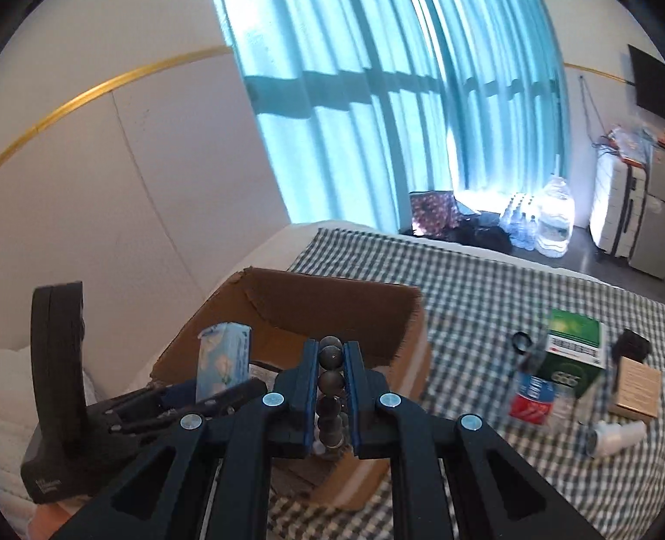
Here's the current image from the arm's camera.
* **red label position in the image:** 530,405
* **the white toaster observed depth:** no white toaster in view
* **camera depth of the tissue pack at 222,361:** 17 cm
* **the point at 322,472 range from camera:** 24 cm
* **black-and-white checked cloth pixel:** 461,292
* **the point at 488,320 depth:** 33 cm
